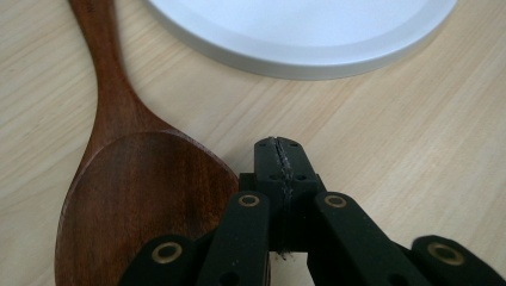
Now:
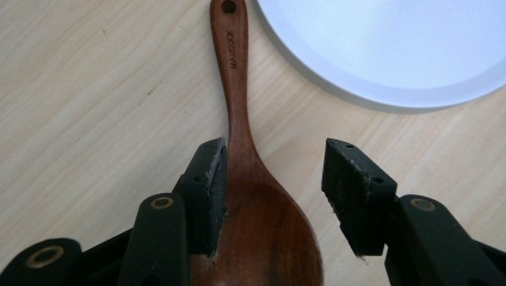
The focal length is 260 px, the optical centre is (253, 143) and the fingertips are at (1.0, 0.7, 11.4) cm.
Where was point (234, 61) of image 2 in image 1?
[91, 5]
